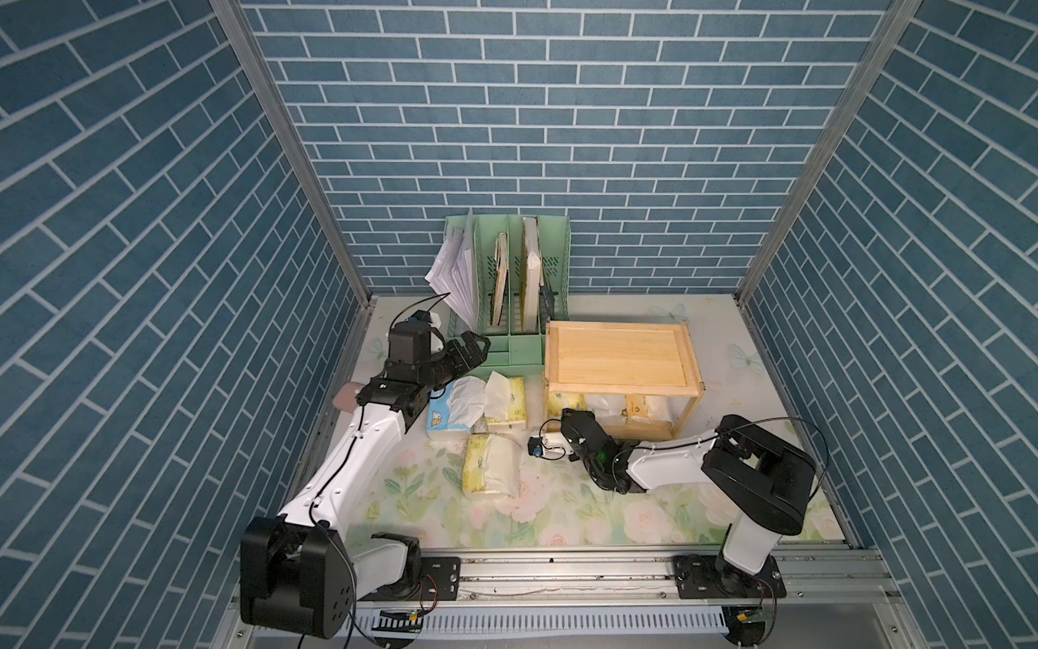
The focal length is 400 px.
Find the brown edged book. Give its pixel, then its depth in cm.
(502, 272), 101.1 cm
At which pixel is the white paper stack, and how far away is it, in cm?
(452, 272), 92.3 cm
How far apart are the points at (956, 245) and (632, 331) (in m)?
0.538
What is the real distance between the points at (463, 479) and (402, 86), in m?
0.828
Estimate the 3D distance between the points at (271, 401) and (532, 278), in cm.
62.7
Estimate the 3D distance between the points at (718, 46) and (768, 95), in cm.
16.5
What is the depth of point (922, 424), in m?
0.694
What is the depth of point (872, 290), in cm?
79.6
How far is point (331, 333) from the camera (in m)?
1.094
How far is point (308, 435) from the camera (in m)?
0.985
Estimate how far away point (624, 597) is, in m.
0.746
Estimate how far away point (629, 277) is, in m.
1.231
